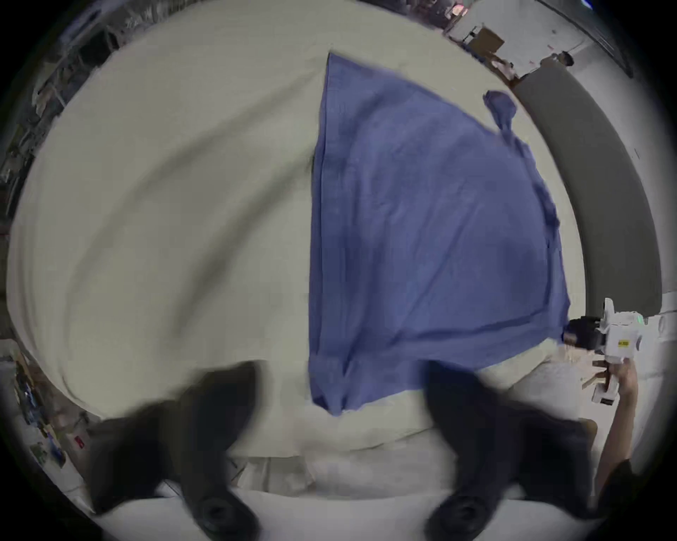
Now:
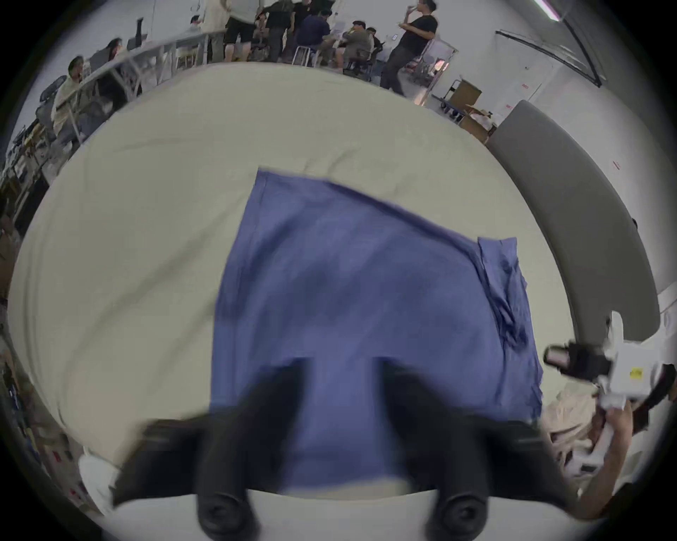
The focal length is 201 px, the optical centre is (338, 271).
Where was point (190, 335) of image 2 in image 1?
[283, 190]
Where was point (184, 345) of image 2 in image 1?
[274, 204]
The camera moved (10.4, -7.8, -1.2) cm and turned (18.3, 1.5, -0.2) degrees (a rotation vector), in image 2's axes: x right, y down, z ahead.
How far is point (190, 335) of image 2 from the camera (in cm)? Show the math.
Same point in image 1: (283, 190)
Lens distortion: too large to triangulate
Depth ≈ 15.9 cm
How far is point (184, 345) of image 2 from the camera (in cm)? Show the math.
Same point in image 1: (274, 204)
Lens distortion: too large to triangulate
Depth ≈ 15.3 cm
